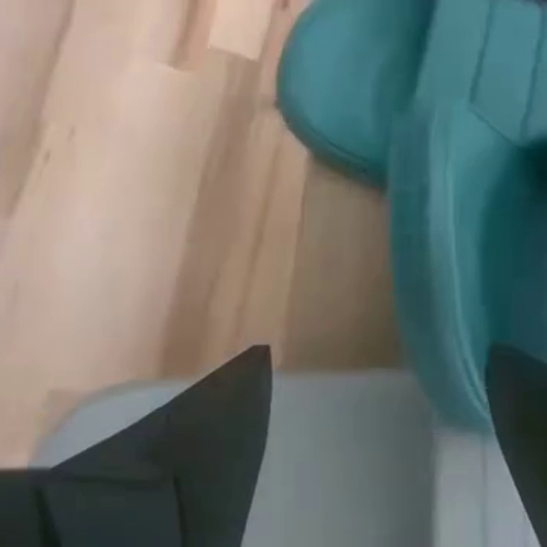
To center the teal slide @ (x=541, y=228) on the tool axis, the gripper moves 56 mm to the right and 14 mm up.
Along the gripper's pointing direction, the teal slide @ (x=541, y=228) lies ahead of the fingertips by 62 mm.
